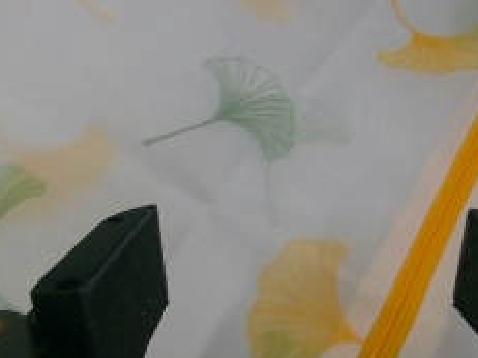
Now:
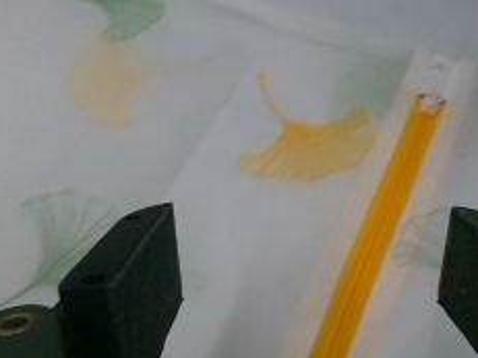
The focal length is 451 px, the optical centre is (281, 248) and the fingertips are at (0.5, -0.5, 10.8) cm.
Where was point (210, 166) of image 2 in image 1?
[352, 57]
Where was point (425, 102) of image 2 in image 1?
out of view
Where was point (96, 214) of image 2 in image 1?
[262, 78]
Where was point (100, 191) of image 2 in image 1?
[264, 63]
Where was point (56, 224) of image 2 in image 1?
[232, 80]
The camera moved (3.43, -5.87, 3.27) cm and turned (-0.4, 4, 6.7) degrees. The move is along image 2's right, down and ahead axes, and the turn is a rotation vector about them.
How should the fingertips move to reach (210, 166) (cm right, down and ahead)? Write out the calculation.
Match in image 1: (352, 57)
Lens distortion: small
Without the rotation = (352, 57) rotated by (0.4, -4, -6.7) degrees = (297, 49)
Shift in y = 49 - 166 = -117 px
Pixels from centre = 49 - 248 = -199 px
Depth = (focal length * move down - pixels from centre * move ahead) / shift = (451 * (-5.87) - (-199) * 3.27) / (-117) = (-2647.37 - (-650.73)) / (-117) = -1996.64 / (-117) = 17.1 cm
Right of the camera = (x - centre x) * depth / focal length = (210 - 281) * 17.1 / 451 = -2.7 cm
Down from the camera = (y - centre y) * depth / focal length = (166 - 248) * 17.1 / 451 = -3.1 cm
From the fingertips = (right, down, depth) - fingertips = (-2.7, -3.1, 17.1) - (0.5, -0.5, 10.8) = (-3.2, -2.6, 6.3) cm
Between the fingers? no
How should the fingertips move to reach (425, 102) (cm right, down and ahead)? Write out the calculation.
Match in image 1: out of view, so can't triangulate
Estimated depth ≈ 18.6 cm
Right of the camera = (x - centre x) * depth / focal length = (425 - 281) * 18.6 / 451 = 5.9 cm
Down from the camera = (y - centre y) * depth / focal length = (102 - 248) * 18.6 / 451 = -6.0 cm
From the fingertips = (right, down, depth) - fingertips = (5.9, -6.0, 18.6) - (0.5, -0.5, 10.8) = (5.4, -5.5, 7.8) cm
Between the fingers? no
